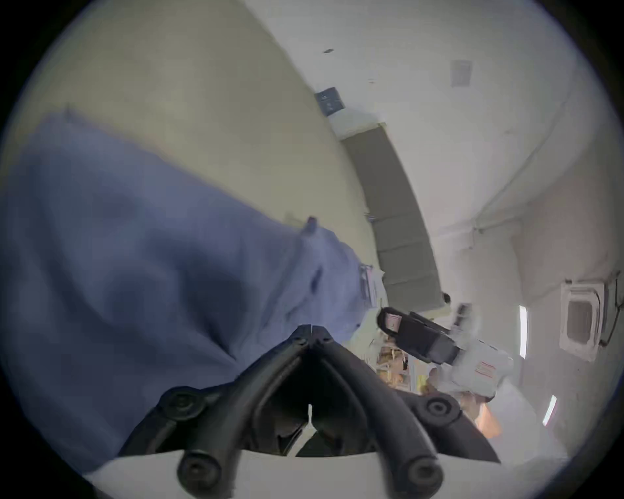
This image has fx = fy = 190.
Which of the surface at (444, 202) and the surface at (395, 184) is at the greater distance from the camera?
The surface at (444, 202)

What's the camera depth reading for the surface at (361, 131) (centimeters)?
102.5 centimetres

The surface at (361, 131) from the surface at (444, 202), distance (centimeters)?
219.0 centimetres

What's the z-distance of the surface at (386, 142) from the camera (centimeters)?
94.8 centimetres

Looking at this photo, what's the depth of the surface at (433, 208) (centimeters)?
258.0 centimetres

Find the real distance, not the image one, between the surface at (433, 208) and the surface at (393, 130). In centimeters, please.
203.6 centimetres

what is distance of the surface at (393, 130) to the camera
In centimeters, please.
110.7 centimetres

